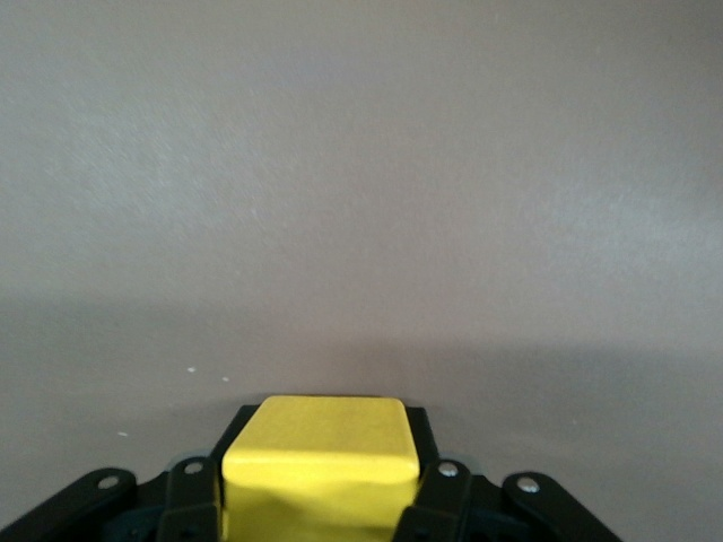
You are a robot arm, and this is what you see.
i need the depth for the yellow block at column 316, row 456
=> about 10.8 centimeters
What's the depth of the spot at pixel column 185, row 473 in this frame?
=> about 11.3 centimeters
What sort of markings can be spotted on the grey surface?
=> The grey surface has a few tiny white specks scattered on it.
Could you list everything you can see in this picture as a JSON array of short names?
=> ["yellow block", "black gripper fingers", "silver screws or pins", "grey surface", "small white specks"]
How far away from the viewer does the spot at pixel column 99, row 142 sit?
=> about 16.0 centimeters
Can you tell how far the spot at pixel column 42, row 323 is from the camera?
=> about 16.0 centimeters
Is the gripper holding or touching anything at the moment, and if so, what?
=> Yes, it appears to be holding a yellow block between its black fingers.
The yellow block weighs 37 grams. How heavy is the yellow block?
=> The yellow block weighs 37 grams.
